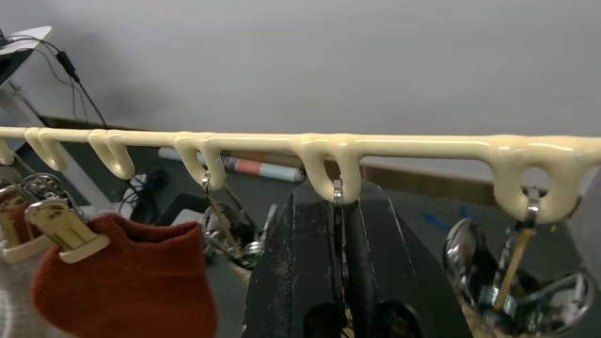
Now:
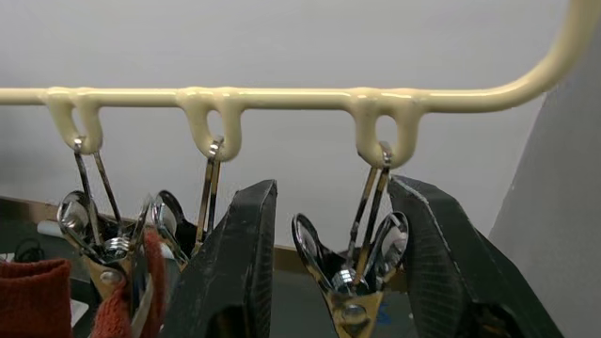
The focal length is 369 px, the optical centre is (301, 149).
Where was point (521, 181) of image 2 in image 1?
out of view
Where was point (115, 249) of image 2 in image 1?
moved
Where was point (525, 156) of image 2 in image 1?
out of view
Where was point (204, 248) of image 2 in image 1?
on the gripper
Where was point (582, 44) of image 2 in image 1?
out of view
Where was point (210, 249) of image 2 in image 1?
on the gripper
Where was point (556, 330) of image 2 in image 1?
on the gripper
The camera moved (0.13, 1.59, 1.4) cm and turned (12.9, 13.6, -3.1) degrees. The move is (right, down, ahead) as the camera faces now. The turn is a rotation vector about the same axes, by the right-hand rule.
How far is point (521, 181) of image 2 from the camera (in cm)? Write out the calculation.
In image 1: out of view, so can't triangulate
Depth by eye ~ 81.0 cm
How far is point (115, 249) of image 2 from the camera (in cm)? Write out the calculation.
In image 1: it moved, so can't triangulate
Depth by eye ~ 11.1 cm
